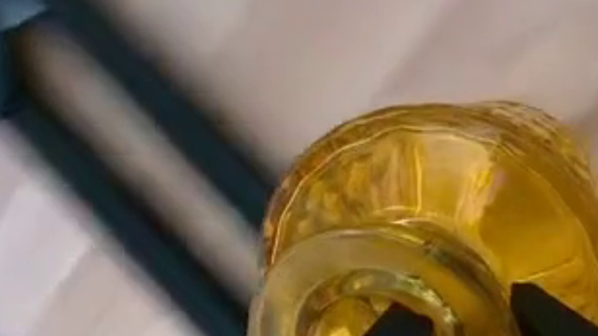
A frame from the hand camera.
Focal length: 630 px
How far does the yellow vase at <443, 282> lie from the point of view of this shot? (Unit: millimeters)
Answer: 87 mm
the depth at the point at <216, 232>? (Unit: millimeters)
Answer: 289 mm
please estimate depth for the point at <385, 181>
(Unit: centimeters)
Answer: 10.8 cm
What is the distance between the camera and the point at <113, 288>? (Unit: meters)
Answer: 0.316 m
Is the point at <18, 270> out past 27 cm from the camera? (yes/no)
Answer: yes
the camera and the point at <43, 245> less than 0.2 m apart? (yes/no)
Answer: no
